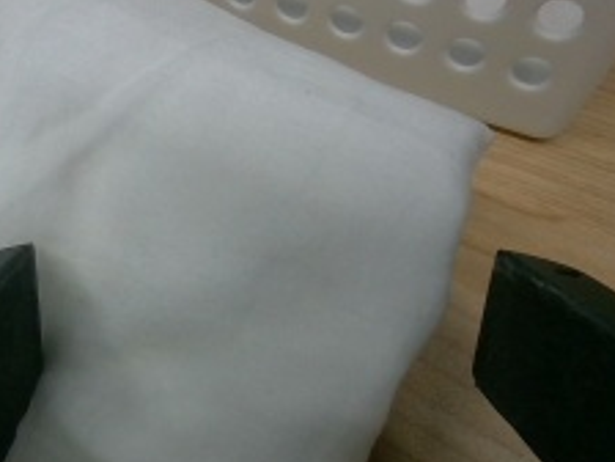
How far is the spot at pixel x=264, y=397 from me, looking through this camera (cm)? 9.4cm
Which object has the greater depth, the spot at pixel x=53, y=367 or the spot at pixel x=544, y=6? The spot at pixel x=544, y=6
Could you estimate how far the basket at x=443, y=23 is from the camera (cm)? 14.5cm
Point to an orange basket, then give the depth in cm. Not in this picture
